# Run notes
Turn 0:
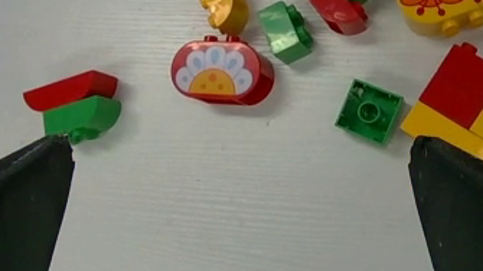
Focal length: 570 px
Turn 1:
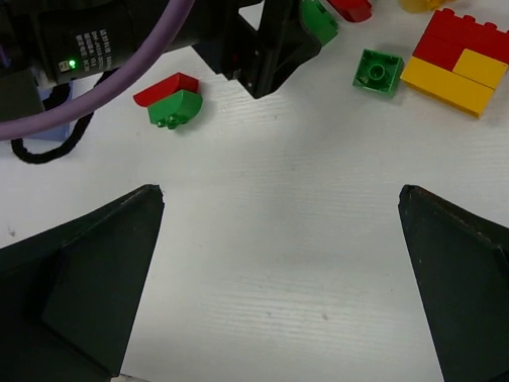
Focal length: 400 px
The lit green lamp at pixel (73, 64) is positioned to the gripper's left.
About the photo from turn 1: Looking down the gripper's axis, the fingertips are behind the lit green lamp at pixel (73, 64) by 0.09 metres.
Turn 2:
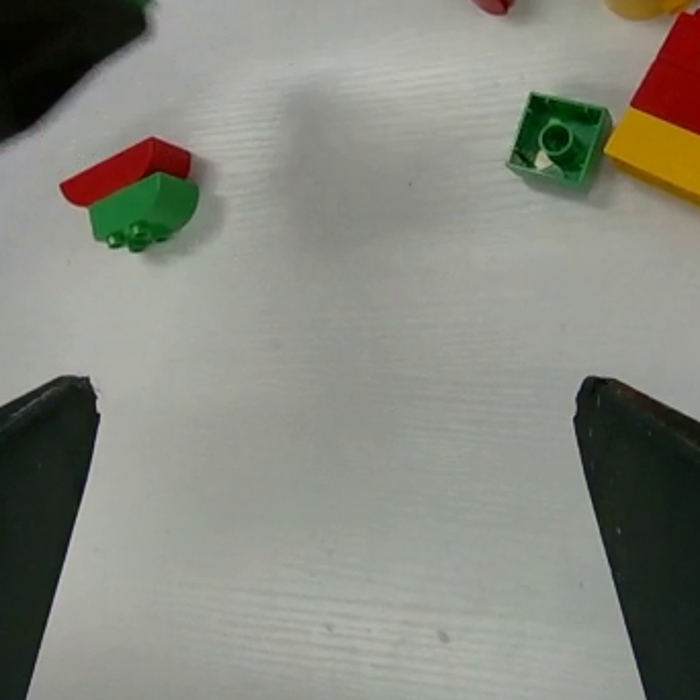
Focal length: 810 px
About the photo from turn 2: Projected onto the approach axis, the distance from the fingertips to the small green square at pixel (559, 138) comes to 0.18 metres.
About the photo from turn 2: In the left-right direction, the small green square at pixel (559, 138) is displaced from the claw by 0.09 metres right.
